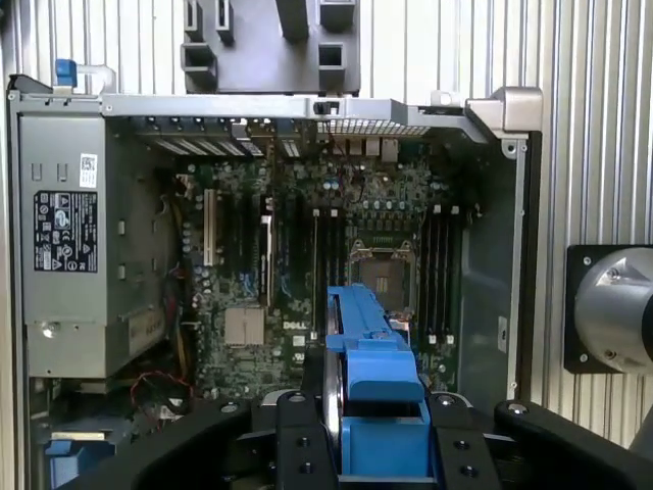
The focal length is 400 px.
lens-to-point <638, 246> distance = 0.477 m
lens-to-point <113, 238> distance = 0.328 m
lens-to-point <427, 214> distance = 0.460 m
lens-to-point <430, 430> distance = 0.094 m
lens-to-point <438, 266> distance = 0.464 m
